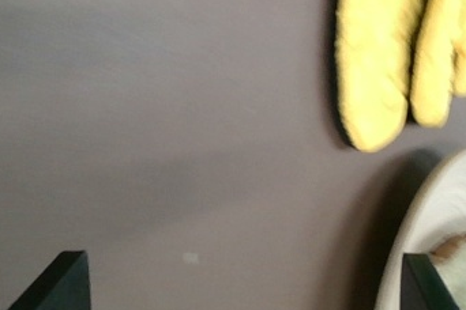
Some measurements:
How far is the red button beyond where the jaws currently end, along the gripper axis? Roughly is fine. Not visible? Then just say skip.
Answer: skip
